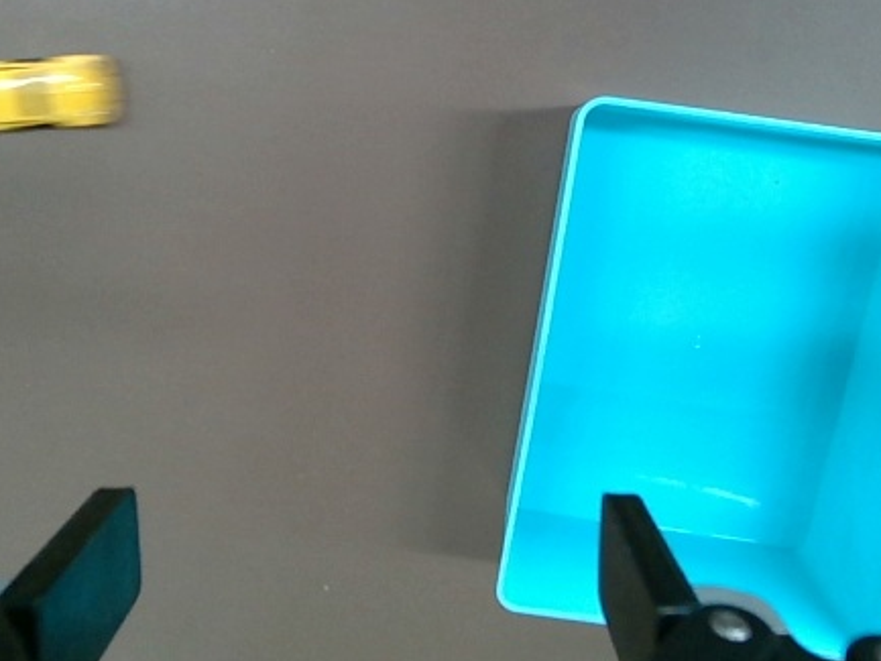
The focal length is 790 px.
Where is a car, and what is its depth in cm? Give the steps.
Pixel: (27, 96)
Endpoints: (27, 59), (30, 126)
Size in the image = √((30 - 27)² + (126 - 59)²) = 67 px
Physical size ≈ 4.5 cm
Depth = focal length × physical size / size in the image = 790 × 4.5 / 67 = 53.1 cm
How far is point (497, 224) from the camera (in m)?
0.539
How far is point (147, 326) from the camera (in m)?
0.571
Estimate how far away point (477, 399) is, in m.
0.568
